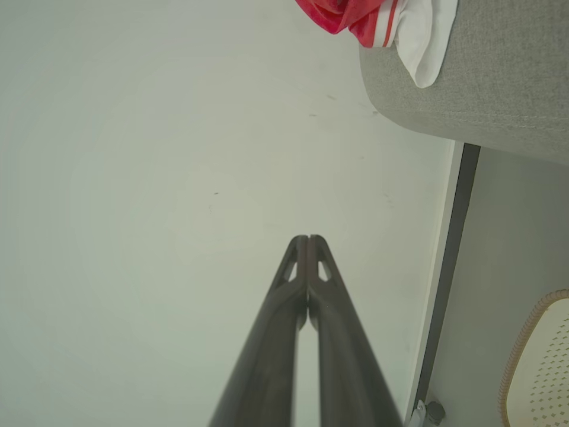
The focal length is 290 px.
Input: What depth would a depth sensor at the camera report for the spot at pixel (256,241) in mm? Tell me briefly.
Output: About 680mm.
Input: distance between the spot at pixel (535,386) and the spot at pixel (199,150) in mm? Answer in a sentence.
Output: It comes to 717mm.
Input: When you look at this photo, can you tell me which of the two, the spot at pixel (199,150) or the spot at pixel (413,308), is positioned farther away from the camera that took it? Tell me briefly.
Output: The spot at pixel (413,308), I'd say.
Input: The spot at pixel (239,72) — depth in mm? Tell me briefly.
Output: Maybe 552mm.
Input: depth from camera for the spot at pixel (167,405)
Use mm. Answer in a sentence.
Output: It's about 880mm away.
Input: Depth of the spot at pixel (535,386) from the viewer in mm? Answer in a sentence.
Output: It's about 377mm away.
Input: Looking at this photo, what's the depth of the spot at pixel (343,139) in mm? Tell me briefly.
Output: 594mm, roughly.
Input: If I drew a straight line from the spot at pixel (239,72) to the spot at pixel (256,241), how long would it be in mm? Tell me briefly.
Output: 343mm or so.
